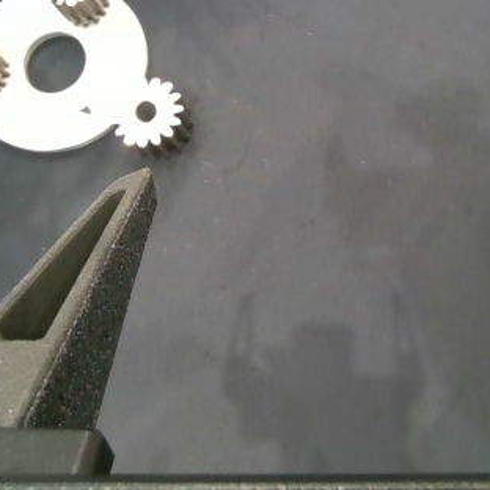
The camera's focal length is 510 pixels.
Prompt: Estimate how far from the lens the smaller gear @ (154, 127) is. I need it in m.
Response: Roughly 0.355 m

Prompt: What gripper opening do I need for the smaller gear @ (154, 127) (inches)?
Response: Roughly 1.7 in

